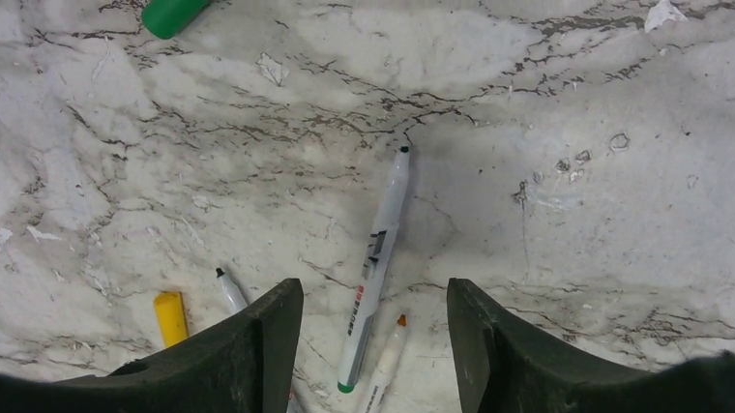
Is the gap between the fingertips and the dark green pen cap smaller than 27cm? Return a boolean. True
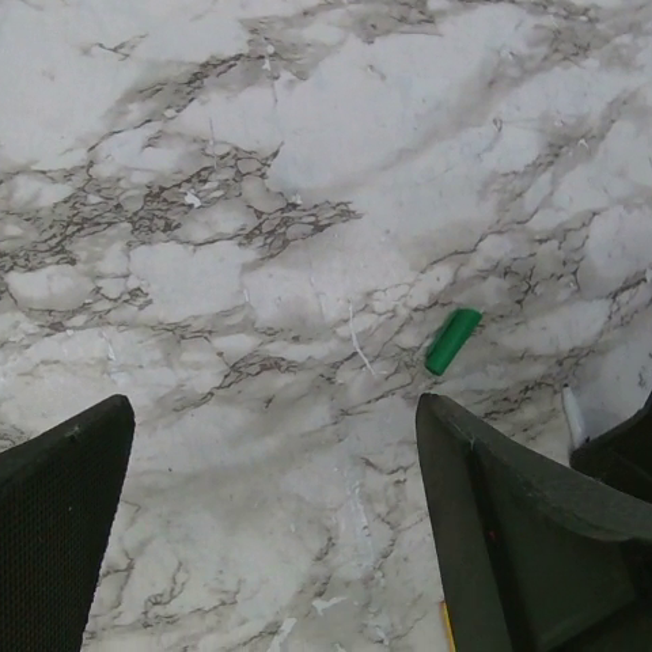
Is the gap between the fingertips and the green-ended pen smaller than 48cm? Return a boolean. True
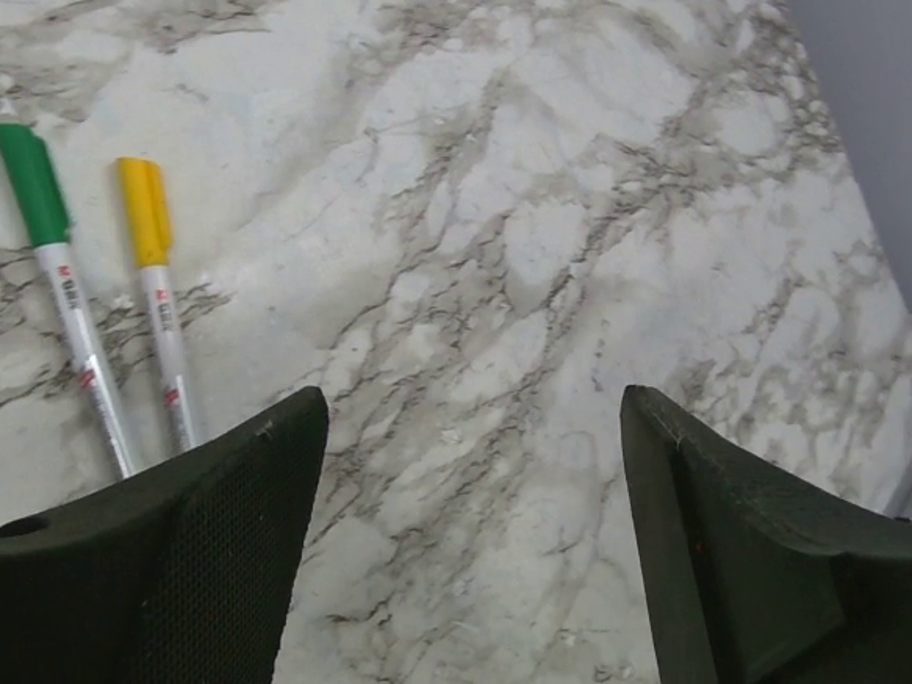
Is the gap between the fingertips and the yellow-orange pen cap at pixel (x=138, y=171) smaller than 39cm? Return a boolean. True
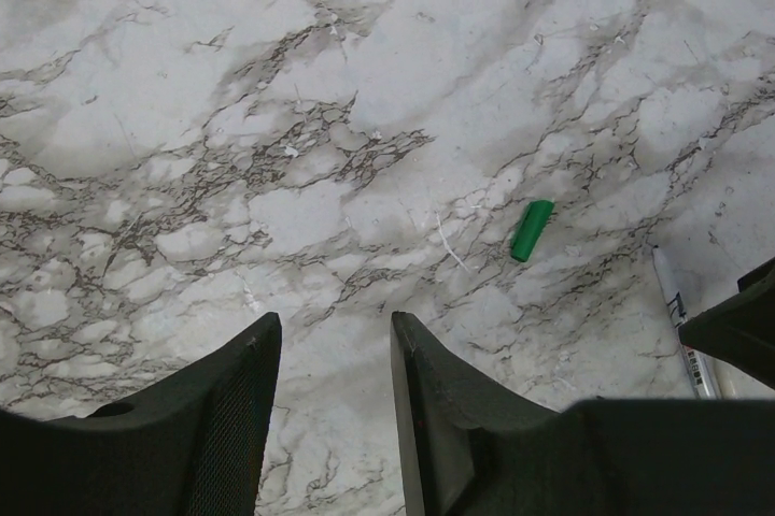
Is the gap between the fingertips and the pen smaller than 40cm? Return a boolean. True
